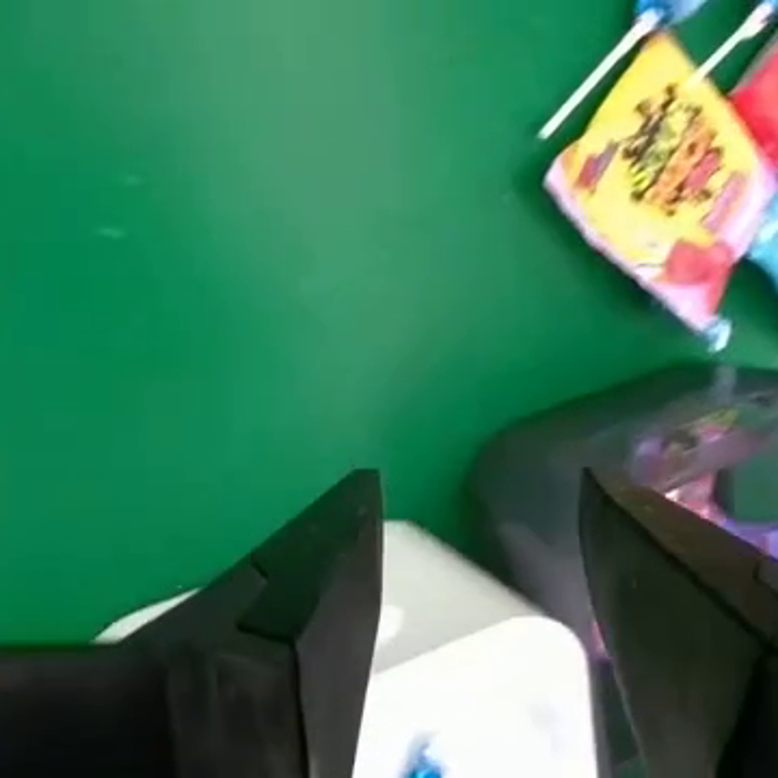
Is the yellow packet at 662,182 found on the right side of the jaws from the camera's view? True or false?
True.
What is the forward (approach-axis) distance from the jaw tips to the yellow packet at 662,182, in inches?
6.0 inches.
